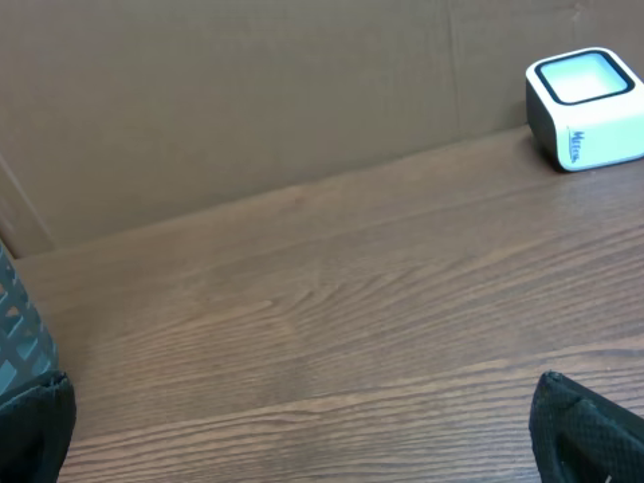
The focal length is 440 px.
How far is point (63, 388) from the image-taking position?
0.272ft

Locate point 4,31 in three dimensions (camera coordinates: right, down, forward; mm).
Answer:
(-411, -272, 536)

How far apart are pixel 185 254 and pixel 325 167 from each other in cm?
23.3

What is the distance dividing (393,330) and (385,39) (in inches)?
15.05

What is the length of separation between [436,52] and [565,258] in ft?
1.06

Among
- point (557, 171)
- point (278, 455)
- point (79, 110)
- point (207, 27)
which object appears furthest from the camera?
point (79, 110)

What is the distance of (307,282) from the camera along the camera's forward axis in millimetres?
418

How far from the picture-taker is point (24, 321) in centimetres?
31.8

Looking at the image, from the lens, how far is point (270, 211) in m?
0.58

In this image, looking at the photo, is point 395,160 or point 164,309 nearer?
point 164,309

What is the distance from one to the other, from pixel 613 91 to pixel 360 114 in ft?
0.92

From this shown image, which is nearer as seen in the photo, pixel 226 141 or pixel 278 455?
pixel 278 455

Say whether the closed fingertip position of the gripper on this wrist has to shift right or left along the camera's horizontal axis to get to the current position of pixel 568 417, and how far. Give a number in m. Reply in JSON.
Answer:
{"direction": "right", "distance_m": 0.049}

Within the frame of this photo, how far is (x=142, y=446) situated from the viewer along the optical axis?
0.30 meters

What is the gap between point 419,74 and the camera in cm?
56.7

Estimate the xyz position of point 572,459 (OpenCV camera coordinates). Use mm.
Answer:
(44, 38, 78)

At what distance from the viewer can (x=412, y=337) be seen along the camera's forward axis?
327mm

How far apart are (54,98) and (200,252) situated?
0.31m

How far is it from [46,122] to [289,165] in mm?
352

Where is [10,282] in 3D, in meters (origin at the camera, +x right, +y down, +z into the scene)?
(-0.235, 0.031, 0.312)

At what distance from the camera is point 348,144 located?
0.61m

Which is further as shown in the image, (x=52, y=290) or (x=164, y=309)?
(x=52, y=290)

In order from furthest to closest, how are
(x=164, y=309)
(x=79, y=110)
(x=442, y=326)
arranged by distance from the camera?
(x=79, y=110)
(x=164, y=309)
(x=442, y=326)

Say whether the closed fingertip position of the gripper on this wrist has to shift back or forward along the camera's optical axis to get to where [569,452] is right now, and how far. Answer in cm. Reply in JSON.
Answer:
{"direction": "back", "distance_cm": 1.7}

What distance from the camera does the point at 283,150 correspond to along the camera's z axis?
61.7 cm

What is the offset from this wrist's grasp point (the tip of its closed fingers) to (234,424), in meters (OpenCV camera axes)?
(-0.055, 0.093, 0.204)

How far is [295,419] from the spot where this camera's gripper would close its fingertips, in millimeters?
214
